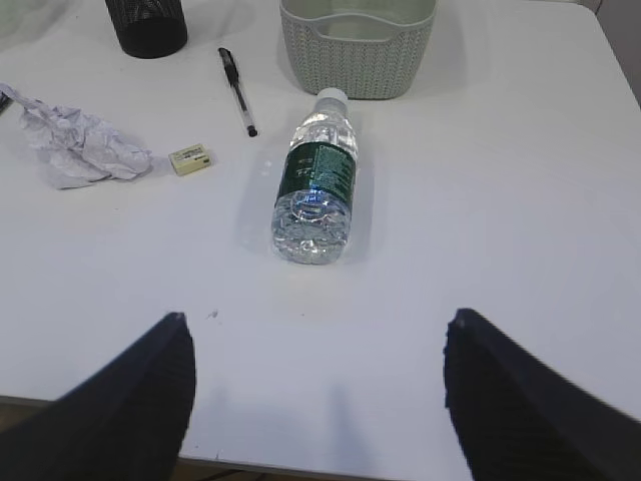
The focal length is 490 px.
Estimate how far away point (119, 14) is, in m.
0.537
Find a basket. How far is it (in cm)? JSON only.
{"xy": [356, 50], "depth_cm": 46.1}
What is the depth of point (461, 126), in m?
0.497
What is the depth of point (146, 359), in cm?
9.2
